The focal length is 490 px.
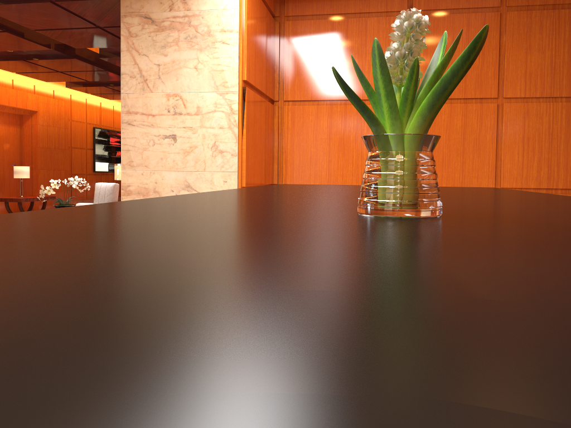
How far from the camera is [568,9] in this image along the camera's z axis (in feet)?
14.0

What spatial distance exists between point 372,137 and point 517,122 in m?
4.28

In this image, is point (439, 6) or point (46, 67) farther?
point (46, 67)

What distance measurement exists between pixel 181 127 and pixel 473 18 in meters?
2.77

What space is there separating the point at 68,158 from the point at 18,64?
16.1 ft

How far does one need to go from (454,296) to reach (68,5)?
7110 millimetres

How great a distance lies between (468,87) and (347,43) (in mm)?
1168

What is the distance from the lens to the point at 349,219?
1.85ft

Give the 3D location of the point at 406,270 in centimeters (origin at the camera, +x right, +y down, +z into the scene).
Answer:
(7, 4, 27)

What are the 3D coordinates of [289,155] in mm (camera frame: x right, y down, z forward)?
(35, -370, 4747)

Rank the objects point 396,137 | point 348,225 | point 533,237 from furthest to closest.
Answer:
point 396,137 → point 348,225 → point 533,237

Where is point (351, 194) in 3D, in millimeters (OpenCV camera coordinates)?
(163, 1, 1216)

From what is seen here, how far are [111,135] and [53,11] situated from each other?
10798mm

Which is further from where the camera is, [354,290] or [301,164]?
[301,164]

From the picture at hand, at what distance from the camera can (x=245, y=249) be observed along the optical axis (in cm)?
33

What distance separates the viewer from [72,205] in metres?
7.70

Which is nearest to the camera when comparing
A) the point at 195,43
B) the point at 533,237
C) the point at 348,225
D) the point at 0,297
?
the point at 0,297

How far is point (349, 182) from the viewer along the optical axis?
465cm

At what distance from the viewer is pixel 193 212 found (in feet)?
2.07

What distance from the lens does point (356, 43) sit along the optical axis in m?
4.59

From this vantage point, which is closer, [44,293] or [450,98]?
[44,293]

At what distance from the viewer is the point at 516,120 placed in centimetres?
438

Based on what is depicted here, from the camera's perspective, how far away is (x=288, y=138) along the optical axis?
187 inches
